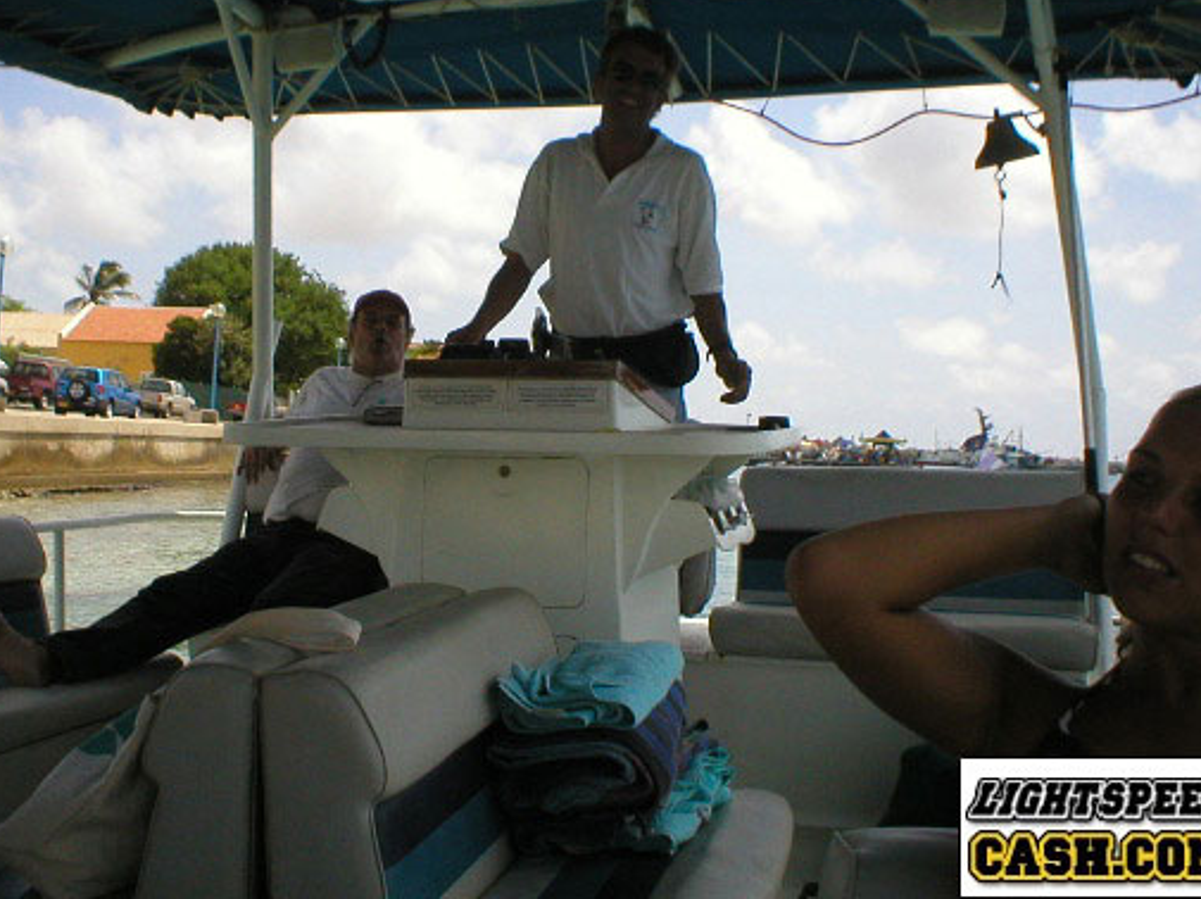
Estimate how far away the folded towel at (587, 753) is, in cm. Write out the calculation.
Endpoints: (483, 754), (685, 750)
Physical span ≈ 27.5 cm
Apparent span = sqrt((685 - 483)^2 + (754 - 750)^2) = 202 px
Focal length ≈ 1370 px
Depth = focal length * physical span / apparent span = 1370 * 27.5 / 202 = 186.5 cm
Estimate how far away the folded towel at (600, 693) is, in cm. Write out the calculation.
Endpoints: (492, 691), (682, 683)
Physical span ≈ 26.8 cm
Apparent span = sqrt((682 - 492)^2 + (691 - 683)^2) = 190 px
Depth = focal length * physical span / apparent span = 1370 * 26.8 / 190 = 193.2 cm
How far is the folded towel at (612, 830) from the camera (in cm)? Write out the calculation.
Endpoints: (517, 843), (727, 752)
Physical span ≈ 31.6 cm
Apparent span = sqrt((727 - 517)^2 + (843 - 752)^2) = 229 px
Depth = focal length * physical span / apparent span = 1370 * 31.6 / 229 = 189.0 cm
